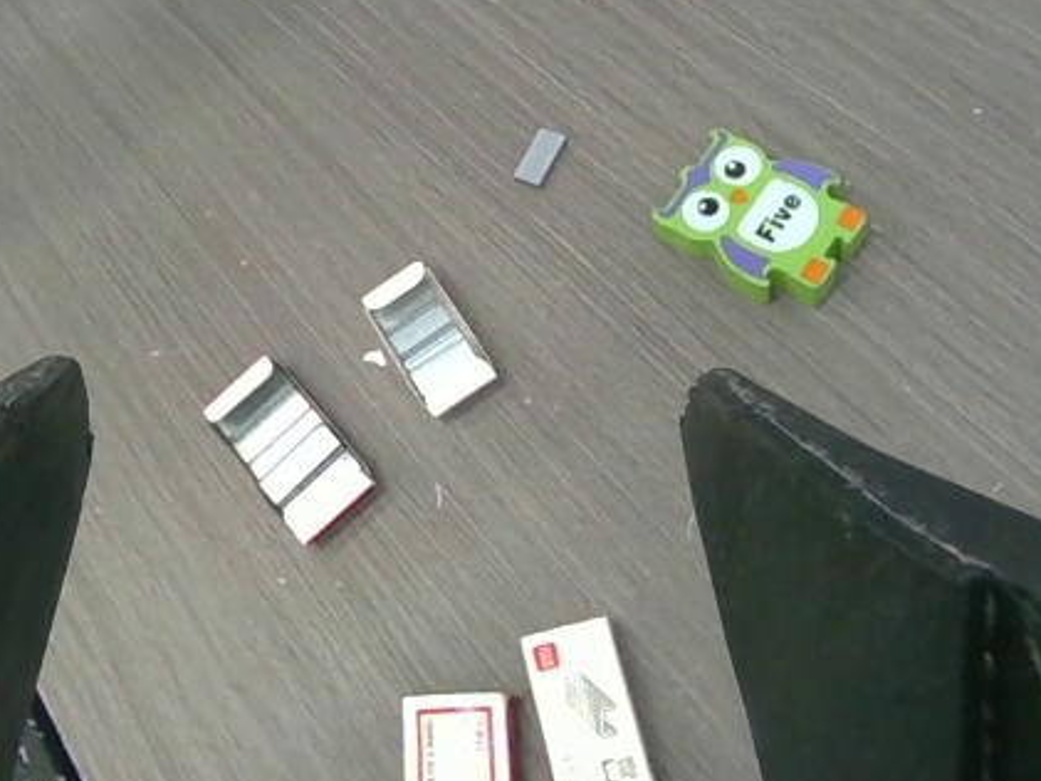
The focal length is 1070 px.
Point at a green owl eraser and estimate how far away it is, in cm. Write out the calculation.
Position in the image: (752, 218)
Endpoints: (689, 170), (840, 264)
Size in pixels = √((840 - 689)² + (264 - 170)²) = 178 px
Actual size ≈ 6.7 cm
Distance from the camera = focal length × actual size / size in pixels = 1070 × 6.7 / 178 = 40.3 cm
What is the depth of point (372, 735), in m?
0.385
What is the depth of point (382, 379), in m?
0.444
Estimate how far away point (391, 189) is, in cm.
48.2
